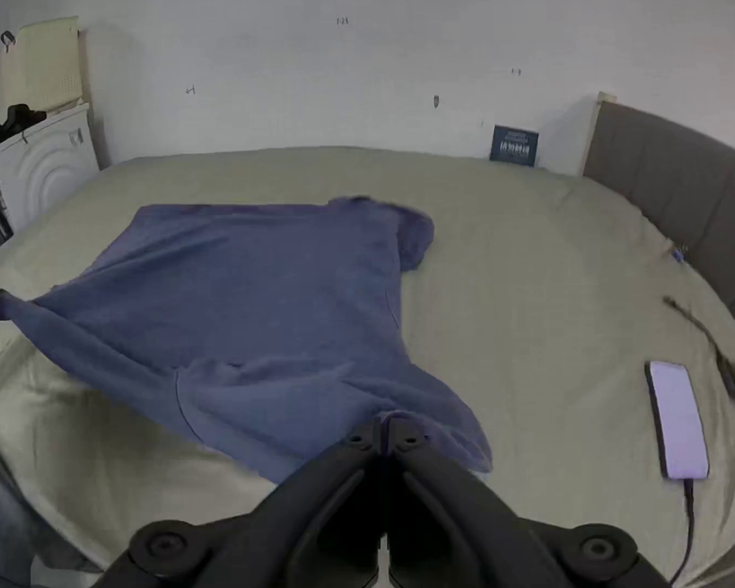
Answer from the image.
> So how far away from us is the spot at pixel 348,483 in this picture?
About 70 mm
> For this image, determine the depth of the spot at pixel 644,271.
About 411 mm
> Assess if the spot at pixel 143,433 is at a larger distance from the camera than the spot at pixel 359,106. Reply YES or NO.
NO
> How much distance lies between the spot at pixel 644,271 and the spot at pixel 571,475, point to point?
About 432 mm
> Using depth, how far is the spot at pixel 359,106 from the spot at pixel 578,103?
About 815 mm
